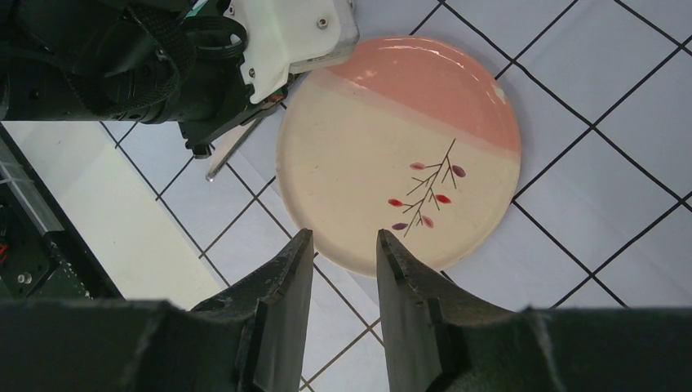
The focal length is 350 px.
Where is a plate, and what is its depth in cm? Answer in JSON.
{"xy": [400, 149], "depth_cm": 30.7}
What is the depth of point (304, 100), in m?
0.328
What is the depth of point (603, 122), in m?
0.272
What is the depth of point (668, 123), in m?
0.261
